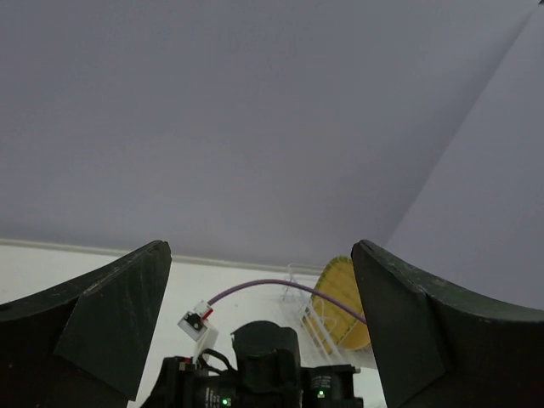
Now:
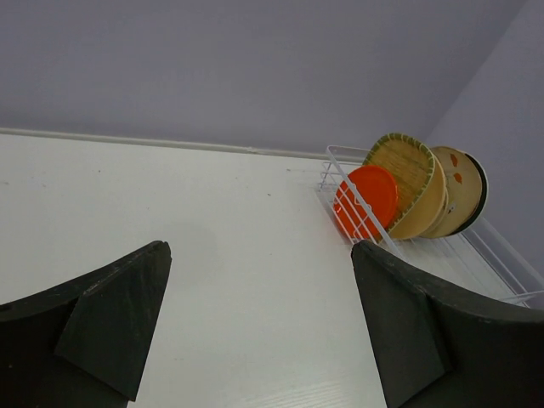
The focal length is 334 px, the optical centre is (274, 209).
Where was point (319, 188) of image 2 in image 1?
[281, 300]
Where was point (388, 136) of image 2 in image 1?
[337, 258]
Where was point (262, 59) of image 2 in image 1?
[237, 192]
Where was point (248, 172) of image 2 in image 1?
[219, 284]
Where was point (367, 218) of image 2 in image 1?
[320, 330]
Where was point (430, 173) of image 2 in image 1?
hidden
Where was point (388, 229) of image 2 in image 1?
[339, 341]
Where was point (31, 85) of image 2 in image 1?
[44, 206]
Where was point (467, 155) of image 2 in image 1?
hidden
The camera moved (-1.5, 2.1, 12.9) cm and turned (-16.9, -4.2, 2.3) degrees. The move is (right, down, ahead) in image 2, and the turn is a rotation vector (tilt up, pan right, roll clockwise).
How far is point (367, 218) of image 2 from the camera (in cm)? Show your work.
Same point in image 1: (320, 330)
Lens distortion: small
With the camera's turn undone = (320, 330) rotated by (16.9, 4.2, -2.3) degrees = (345, 225)
Parallax in x = 345 - 367 = -22 px
Pixels from centre = 345 - 274 = 71 px
Depth = (focal length × move right - pixels from centre × move ahead) / parallax = (334 × (-1.5) - 71 × 12.9) / (-22) = (-501 - 915.9) / (-22) = -1416.9 / (-22) = 64.4 cm
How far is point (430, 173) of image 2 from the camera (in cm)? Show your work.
Same point in image 1: hidden, so can't triangulate
Depth ≈ 58.2 cm
